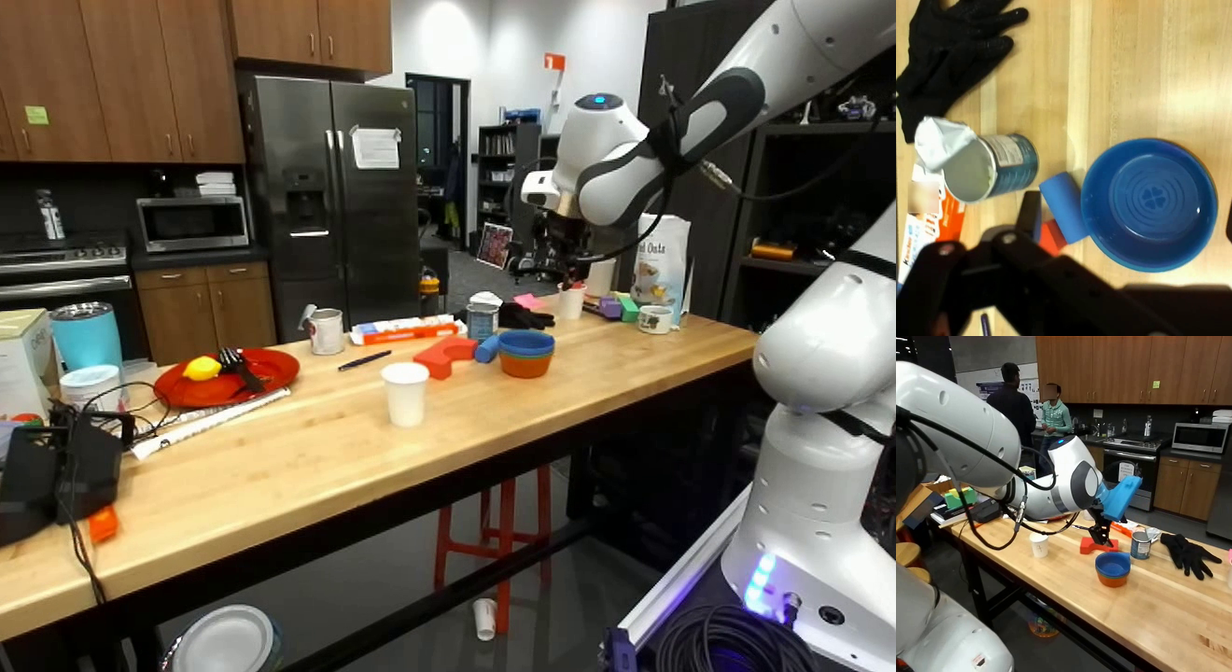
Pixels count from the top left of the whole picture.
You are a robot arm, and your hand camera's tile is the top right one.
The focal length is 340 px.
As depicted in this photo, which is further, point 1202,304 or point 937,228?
point 937,228

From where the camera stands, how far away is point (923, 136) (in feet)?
1.218

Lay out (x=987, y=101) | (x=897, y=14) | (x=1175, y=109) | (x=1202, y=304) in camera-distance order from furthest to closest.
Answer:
(x=897, y=14)
(x=987, y=101)
(x=1175, y=109)
(x=1202, y=304)

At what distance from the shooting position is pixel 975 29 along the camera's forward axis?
0.425 m

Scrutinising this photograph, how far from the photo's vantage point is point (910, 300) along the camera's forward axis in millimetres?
86

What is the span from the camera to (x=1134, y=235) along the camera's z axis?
346mm

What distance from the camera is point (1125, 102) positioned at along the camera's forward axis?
0.372 metres

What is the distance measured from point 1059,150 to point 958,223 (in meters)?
0.194

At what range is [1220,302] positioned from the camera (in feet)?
0.288

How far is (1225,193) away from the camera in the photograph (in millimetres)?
331

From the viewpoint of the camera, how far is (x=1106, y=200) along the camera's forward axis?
35.2 centimetres

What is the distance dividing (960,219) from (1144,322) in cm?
46.0

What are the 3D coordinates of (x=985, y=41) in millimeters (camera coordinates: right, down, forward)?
(-95, -152, 416)

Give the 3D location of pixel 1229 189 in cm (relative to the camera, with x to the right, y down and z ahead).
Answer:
(16.1, 2.1, 32.9)

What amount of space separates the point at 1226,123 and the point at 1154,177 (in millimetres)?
85

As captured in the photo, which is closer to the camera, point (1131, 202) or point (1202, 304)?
point (1202, 304)

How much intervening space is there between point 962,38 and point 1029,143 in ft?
0.511

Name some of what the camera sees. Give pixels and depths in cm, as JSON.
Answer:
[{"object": "black glove", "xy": [951, 51], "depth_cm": 41.2}, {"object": "blue bowl", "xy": [1153, 200], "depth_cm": 33.2}, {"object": "opened can", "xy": [1014, 163], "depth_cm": 38.4}, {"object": "blue cylinder block", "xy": [1064, 205], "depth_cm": 37.8}]
